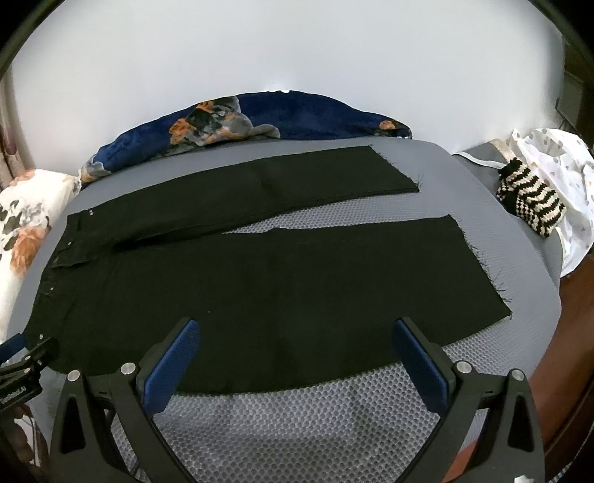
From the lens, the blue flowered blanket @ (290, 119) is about 48.8 cm away.
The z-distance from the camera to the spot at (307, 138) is 52.0 cm.
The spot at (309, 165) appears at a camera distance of 43.2 cm.
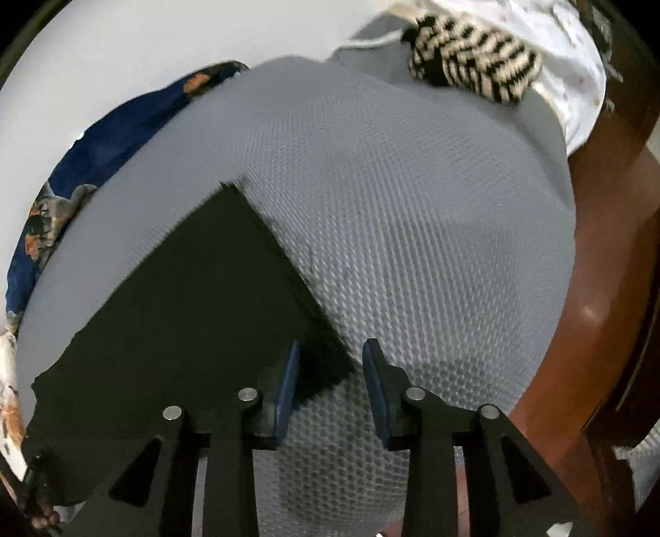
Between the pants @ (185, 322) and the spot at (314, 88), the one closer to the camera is the pants @ (185, 322).
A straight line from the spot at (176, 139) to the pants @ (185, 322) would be 32.4 cm long.
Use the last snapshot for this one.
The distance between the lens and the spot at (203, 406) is 15.2 cm.
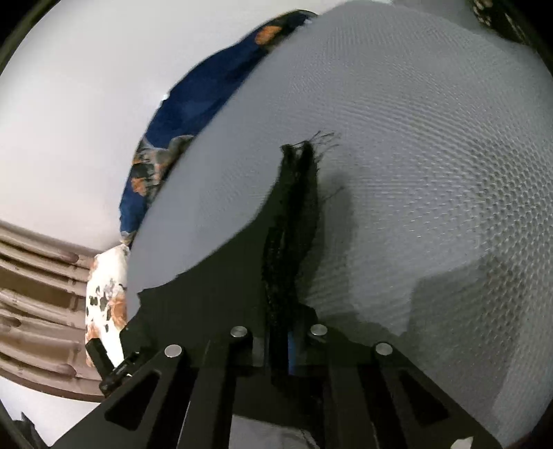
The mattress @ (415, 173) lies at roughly 11.9 cm from the camera.
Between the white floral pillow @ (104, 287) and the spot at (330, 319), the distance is 107.3 cm.
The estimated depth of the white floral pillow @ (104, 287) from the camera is 75.1 cm.
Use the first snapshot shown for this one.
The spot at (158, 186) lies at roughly 41.9 cm from the camera.
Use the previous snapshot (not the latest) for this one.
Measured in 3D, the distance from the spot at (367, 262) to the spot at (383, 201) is 5.6 cm.
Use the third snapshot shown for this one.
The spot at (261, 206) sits 22.2 cm from the camera.
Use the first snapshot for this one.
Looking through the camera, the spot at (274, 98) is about 47.6 cm away.
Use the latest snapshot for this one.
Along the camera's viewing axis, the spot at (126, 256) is 81.0 cm out.
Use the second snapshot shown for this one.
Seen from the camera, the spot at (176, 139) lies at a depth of 31.4 cm.
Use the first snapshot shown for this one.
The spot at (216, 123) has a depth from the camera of 48.5 cm.
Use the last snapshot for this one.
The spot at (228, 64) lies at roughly 33.1 cm from the camera.
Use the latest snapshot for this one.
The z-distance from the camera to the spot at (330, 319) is 14.0 cm.
